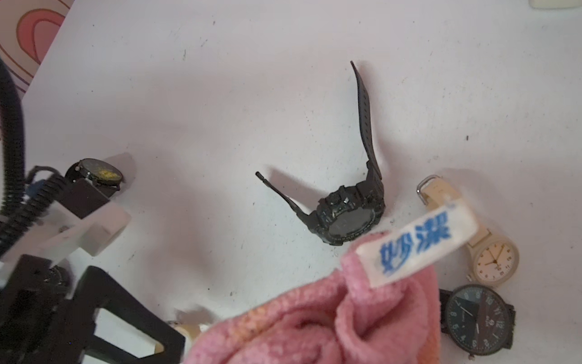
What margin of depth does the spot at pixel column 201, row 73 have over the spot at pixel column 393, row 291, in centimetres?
30.9 cm
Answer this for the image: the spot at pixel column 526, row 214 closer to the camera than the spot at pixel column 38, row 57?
yes
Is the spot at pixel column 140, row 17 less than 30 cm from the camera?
no
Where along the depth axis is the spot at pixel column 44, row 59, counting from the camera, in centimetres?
55.8 cm
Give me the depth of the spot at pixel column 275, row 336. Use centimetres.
7.5 cm
